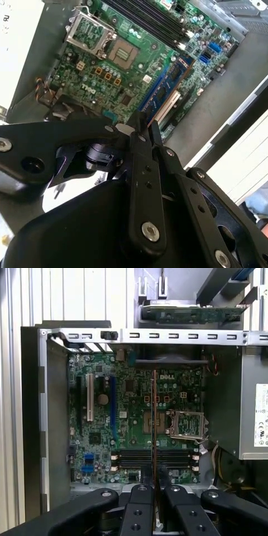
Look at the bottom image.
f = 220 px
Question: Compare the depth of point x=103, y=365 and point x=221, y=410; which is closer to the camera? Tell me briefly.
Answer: Point x=221, y=410.

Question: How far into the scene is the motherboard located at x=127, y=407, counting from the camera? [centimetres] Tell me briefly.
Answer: The camera is 40.7 cm from the motherboard located at x=127, y=407.

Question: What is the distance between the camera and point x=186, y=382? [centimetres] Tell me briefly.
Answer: That's 40.4 cm.

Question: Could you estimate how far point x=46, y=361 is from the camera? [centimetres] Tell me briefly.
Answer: Close to 26.1 cm.

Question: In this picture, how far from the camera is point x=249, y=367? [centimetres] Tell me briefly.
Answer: About 26.3 cm.

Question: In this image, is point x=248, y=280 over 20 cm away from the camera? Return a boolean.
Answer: true

